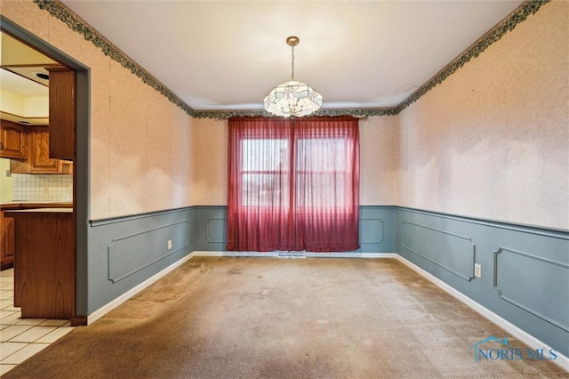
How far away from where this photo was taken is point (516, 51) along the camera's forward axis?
82.1 inches

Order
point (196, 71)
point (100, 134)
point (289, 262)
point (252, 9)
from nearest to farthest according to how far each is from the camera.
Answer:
1. point (252, 9)
2. point (100, 134)
3. point (196, 71)
4. point (289, 262)

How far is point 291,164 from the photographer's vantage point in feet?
14.9

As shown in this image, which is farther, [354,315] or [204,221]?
[204,221]

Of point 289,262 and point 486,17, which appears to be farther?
point 289,262

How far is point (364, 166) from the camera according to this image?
15.1ft

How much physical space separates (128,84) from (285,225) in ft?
10.1

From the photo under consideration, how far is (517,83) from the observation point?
206 cm

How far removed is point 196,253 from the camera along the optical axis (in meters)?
4.72

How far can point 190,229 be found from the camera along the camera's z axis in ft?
15.1

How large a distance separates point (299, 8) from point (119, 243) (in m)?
2.85

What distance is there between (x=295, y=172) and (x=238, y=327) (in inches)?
112

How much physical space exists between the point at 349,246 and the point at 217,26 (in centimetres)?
380

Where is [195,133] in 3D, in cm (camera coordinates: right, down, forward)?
(-168, -105, 478)

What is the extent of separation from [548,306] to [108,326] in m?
3.52

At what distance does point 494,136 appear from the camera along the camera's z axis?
229 cm

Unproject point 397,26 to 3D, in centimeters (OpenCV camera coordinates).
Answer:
(101, -146, 226)

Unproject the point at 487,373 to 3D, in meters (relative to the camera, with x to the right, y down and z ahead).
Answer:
(1.35, 1.22, 1.68)

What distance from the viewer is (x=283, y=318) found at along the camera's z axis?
94.6 inches

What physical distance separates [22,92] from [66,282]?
142 inches

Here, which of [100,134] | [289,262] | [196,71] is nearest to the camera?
[100,134]

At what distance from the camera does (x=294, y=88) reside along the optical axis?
2422mm

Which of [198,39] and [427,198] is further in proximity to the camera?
[427,198]
